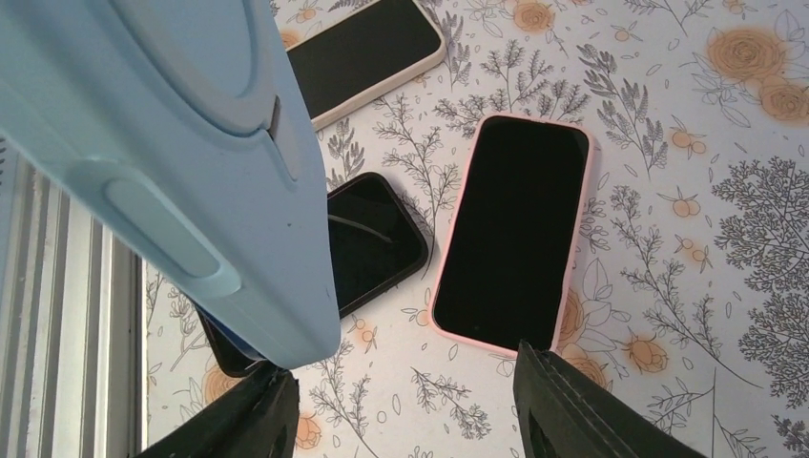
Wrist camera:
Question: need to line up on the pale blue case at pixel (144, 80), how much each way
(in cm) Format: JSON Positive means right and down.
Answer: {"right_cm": -3.2, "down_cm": -6.7}

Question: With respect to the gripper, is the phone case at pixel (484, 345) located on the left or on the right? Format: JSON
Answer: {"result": "right"}

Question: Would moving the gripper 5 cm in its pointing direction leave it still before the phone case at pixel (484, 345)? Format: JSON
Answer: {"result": true}

